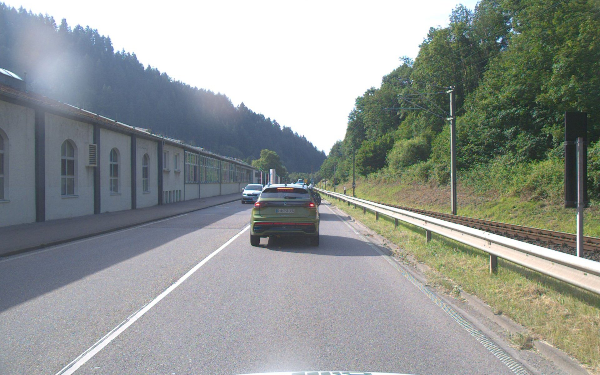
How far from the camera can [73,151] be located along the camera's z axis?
67.9ft

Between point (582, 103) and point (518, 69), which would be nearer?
point (582, 103)

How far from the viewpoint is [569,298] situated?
19.8ft

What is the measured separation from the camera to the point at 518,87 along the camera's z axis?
36740 millimetres

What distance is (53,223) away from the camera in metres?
17.9

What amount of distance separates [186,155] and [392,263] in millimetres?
37825

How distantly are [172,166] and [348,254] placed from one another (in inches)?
1064

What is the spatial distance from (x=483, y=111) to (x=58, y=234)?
121ft

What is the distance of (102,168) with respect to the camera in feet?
76.4

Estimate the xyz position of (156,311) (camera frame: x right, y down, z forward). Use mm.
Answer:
(-1783, 1455, 6072)

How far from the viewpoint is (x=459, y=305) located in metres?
6.67

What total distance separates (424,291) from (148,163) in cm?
2591

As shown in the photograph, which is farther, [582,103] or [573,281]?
[582,103]

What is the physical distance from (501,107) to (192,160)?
25.9m

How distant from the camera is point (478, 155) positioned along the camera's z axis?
46138 mm

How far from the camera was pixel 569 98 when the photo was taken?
3377cm

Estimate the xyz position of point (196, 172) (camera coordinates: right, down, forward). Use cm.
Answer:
(-938, -95, 4353)

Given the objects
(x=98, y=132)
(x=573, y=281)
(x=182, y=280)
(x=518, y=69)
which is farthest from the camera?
(x=518, y=69)

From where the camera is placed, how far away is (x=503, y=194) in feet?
121

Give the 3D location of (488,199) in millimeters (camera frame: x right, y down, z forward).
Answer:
(13761, 1062, 37824)

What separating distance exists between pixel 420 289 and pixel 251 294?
254 cm

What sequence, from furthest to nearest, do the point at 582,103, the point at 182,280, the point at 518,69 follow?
the point at 518,69, the point at 582,103, the point at 182,280

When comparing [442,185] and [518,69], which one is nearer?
[518,69]
